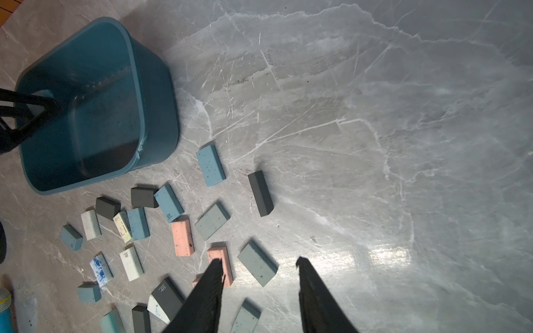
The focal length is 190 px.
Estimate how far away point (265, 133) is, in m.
0.219
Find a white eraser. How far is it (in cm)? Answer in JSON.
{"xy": [128, 255], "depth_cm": 28.9}
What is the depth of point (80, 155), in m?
0.321
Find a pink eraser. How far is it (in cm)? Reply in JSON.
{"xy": [182, 235], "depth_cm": 25.3}
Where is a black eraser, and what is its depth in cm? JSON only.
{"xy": [259, 189], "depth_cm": 20.1}
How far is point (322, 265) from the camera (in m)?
0.205
